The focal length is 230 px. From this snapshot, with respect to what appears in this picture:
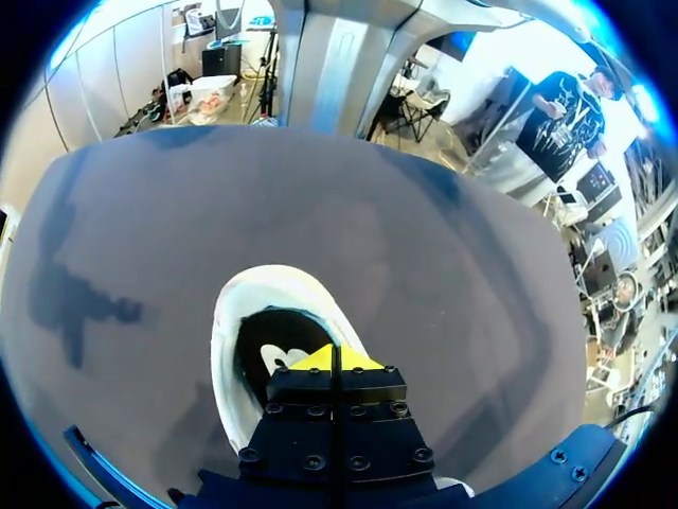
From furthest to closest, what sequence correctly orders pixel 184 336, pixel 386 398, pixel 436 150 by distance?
pixel 436 150, pixel 184 336, pixel 386 398

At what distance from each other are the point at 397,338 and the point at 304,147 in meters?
0.280

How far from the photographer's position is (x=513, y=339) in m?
0.241

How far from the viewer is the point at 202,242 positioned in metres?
0.204

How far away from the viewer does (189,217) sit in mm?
211

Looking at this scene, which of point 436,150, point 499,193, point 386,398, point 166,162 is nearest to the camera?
point 386,398

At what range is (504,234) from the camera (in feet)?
1.095

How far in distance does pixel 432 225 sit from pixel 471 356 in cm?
18.1

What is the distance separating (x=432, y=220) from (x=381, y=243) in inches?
3.88

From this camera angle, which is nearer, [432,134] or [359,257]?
[359,257]

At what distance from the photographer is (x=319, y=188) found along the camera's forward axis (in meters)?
0.268

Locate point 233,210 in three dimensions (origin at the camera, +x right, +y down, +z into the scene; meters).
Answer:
(-0.116, -0.055, 0.228)

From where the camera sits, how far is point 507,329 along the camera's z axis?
0.246 m

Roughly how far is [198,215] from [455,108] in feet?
9.795

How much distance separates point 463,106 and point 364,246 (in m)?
2.913

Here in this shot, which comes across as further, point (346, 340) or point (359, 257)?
point (359, 257)

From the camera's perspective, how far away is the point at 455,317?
0.767 feet

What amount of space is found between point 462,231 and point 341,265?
0.669 feet

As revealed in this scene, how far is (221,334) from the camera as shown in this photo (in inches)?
3.78

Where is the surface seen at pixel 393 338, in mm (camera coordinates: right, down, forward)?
(56, 78, 208)

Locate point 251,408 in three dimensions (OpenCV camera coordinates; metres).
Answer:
(-0.046, 0.079, 0.094)

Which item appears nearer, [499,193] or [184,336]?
[184,336]

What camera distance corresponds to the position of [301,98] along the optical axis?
0.520m
